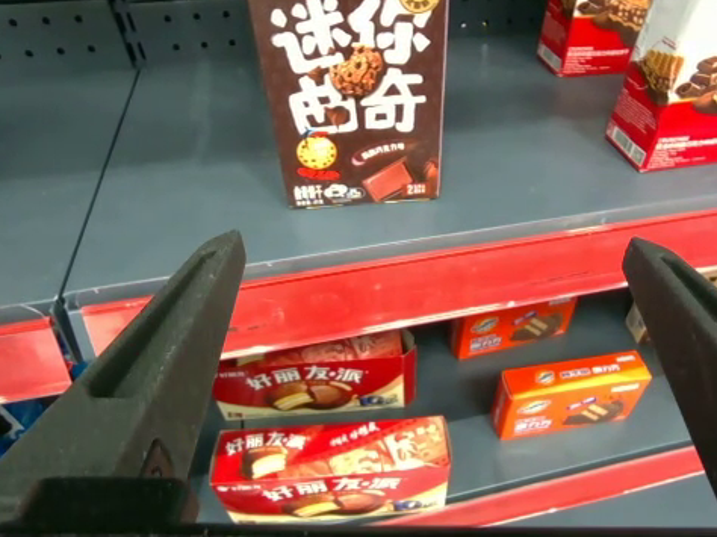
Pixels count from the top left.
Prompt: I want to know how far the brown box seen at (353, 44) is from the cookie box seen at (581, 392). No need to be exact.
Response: 49 centimeters

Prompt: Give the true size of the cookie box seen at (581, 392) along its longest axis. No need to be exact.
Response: 18 centimeters

